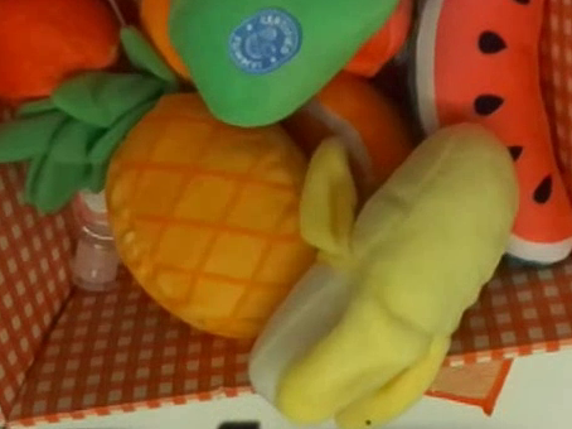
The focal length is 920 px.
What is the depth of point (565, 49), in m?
0.341
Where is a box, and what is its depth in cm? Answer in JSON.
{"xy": [120, 395], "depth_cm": 37.2}
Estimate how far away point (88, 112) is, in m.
0.341
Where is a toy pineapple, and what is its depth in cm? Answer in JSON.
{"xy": [209, 218], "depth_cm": 33.5}
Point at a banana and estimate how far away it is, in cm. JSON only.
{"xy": [422, 249], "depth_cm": 31.3}
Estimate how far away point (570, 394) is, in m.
0.491
